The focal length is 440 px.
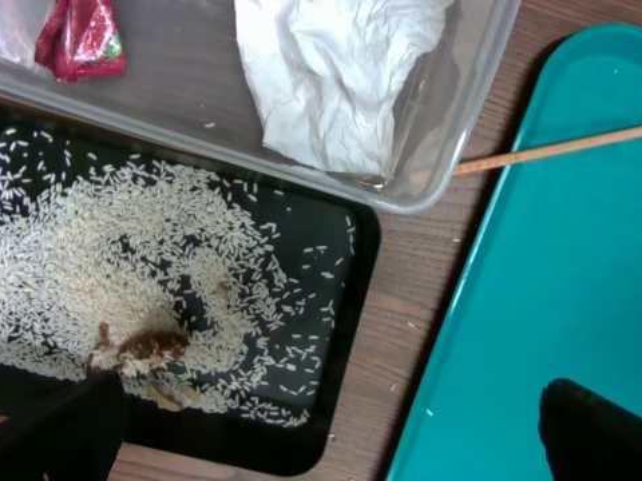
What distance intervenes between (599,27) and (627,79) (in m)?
0.04

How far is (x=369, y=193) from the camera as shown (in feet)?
0.96

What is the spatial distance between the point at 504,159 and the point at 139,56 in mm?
251

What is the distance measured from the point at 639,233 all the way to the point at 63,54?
1.299ft

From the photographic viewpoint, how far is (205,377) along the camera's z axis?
1.024 feet

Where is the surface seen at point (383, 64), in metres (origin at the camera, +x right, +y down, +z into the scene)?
(0.037, -0.104, 0.256)

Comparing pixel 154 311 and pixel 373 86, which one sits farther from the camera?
pixel 154 311

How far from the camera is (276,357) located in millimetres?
310

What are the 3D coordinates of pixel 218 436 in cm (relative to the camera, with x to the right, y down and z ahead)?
(-7.4, 14.3, 31.8)

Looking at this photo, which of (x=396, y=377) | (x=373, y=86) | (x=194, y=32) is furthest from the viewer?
(x=396, y=377)

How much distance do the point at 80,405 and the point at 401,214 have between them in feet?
0.81

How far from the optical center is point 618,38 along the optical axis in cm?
27.3

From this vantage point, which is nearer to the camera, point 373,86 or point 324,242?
point 373,86

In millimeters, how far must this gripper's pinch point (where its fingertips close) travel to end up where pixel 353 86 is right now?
210

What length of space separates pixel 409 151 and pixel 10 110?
10.40 inches

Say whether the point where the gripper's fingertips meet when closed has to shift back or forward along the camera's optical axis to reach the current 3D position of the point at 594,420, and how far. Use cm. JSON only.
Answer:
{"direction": "back", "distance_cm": 2.0}

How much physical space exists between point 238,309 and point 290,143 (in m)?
0.12

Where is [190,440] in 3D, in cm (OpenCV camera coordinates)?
(-9.5, 14.6, 31.8)

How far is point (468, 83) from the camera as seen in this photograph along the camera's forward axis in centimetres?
28.5

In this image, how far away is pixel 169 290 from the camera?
0.996ft

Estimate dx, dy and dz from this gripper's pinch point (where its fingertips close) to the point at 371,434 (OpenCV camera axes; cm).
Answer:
(3.5, 11.0, 22.5)

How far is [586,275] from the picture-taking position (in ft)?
0.99

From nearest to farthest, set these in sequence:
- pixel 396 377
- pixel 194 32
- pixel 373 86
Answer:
pixel 373 86 → pixel 194 32 → pixel 396 377

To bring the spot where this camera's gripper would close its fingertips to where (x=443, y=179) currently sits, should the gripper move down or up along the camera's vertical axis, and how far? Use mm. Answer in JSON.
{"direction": "up", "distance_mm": 74}

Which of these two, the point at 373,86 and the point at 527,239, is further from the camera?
the point at 527,239

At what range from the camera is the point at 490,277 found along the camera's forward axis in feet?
0.99

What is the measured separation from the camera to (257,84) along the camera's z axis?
272 millimetres
